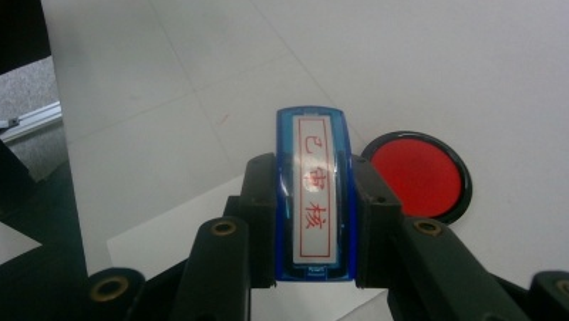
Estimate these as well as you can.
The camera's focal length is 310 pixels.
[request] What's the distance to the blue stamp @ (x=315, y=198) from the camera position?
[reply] About 8.5 cm
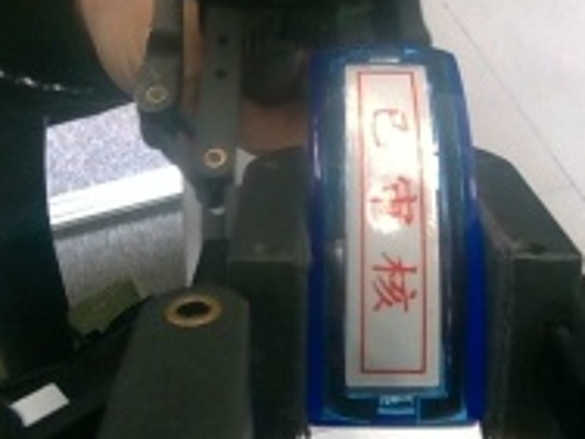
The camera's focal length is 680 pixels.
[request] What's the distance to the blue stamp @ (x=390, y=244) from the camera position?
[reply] About 8.5 cm
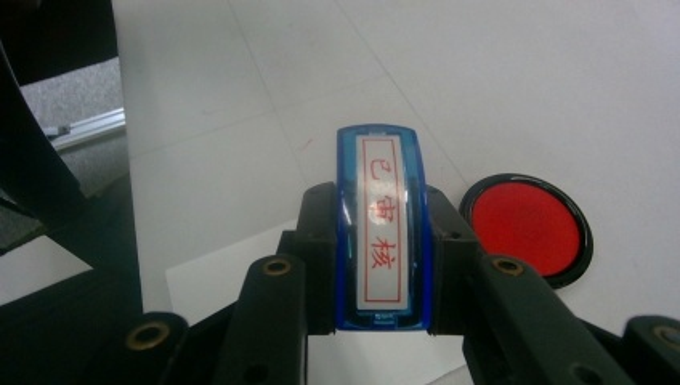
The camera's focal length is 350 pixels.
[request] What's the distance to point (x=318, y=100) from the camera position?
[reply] About 26.1 cm
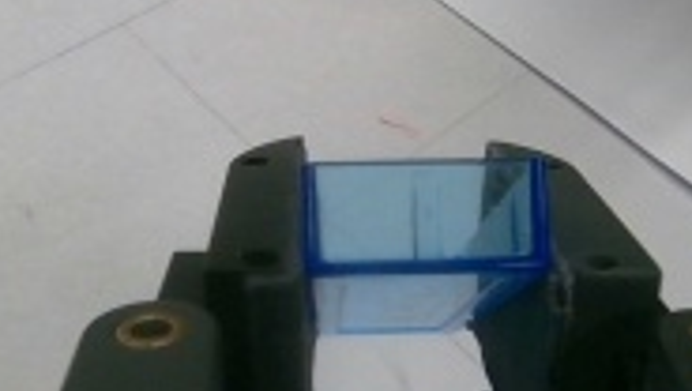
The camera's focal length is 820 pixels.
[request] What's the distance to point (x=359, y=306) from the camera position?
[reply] About 10.8 cm
